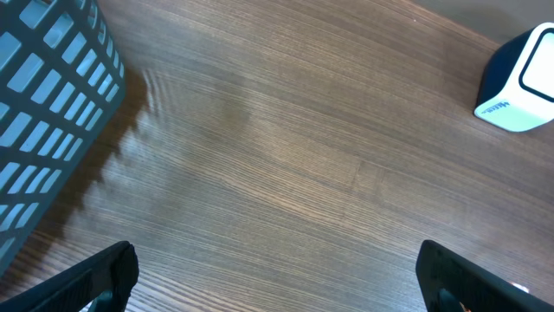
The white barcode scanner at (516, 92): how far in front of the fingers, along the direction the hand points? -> Approx. 0.30 m.
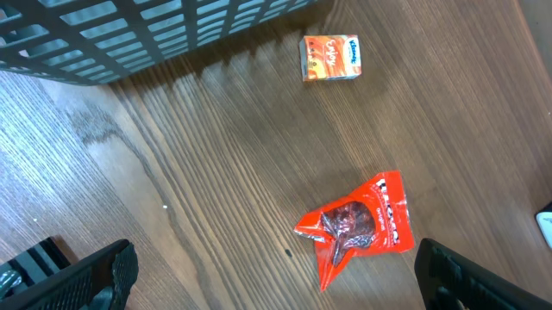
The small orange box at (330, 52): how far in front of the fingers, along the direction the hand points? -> Approx. 0.30 m.
